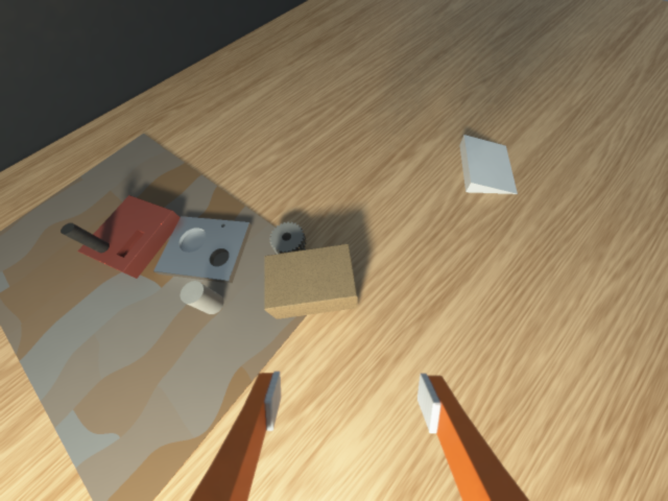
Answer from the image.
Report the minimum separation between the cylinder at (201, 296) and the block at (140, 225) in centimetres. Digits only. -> 9.7
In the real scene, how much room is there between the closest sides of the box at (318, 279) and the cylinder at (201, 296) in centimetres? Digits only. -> 6.0
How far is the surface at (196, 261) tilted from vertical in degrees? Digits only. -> 90
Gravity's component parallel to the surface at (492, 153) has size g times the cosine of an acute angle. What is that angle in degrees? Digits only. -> 74
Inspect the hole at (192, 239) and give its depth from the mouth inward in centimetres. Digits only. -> 0.5
